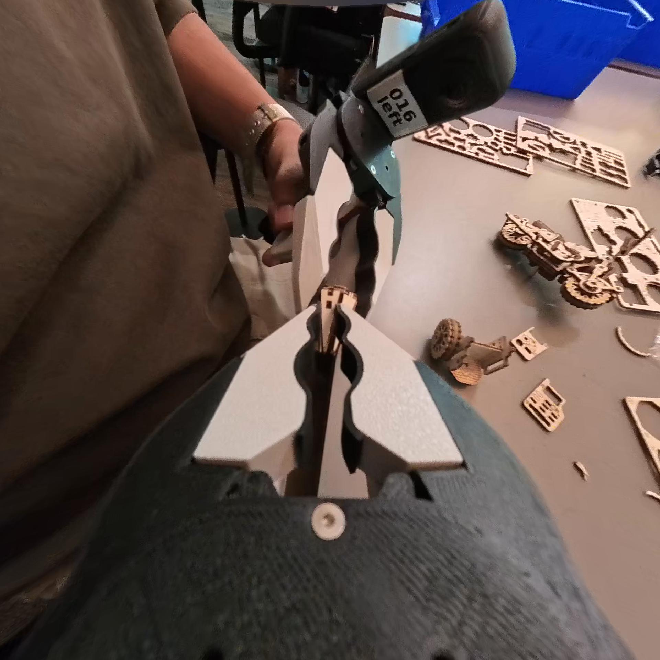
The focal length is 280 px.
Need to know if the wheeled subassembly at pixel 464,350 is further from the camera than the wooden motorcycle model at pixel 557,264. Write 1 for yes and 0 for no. 0
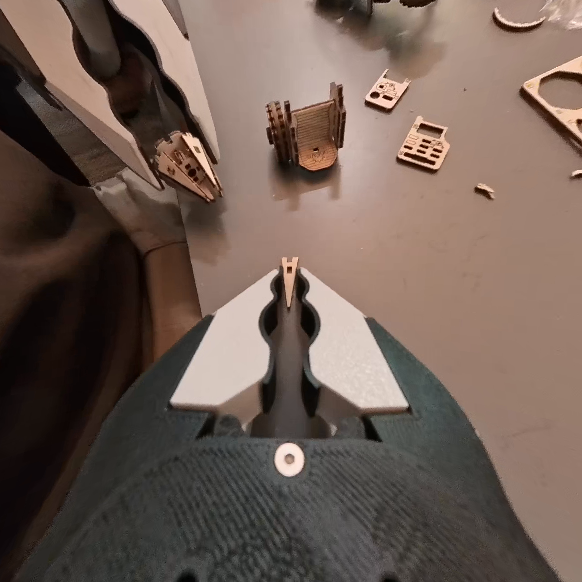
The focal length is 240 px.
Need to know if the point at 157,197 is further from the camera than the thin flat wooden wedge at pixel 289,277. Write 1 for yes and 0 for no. 1
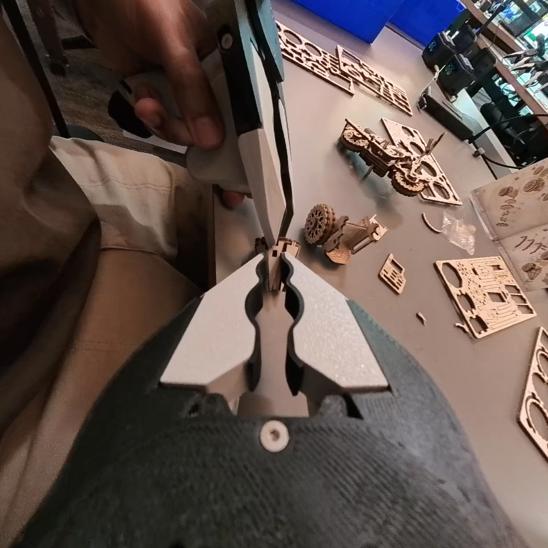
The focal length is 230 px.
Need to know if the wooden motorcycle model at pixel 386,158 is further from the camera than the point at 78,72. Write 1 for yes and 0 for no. 0
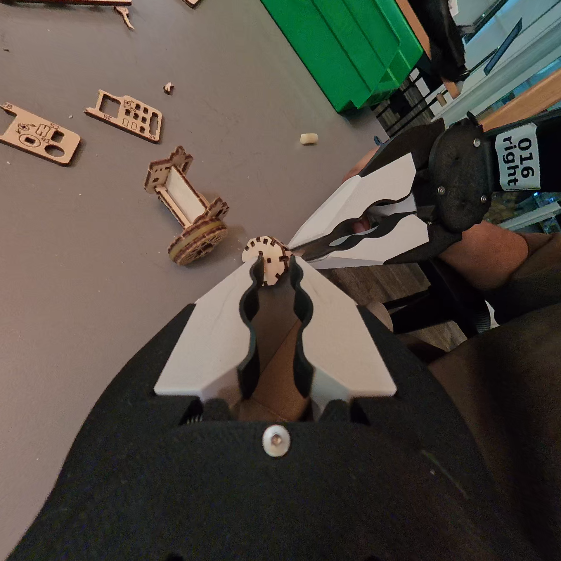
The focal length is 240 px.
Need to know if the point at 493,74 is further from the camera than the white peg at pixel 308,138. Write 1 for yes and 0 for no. 1
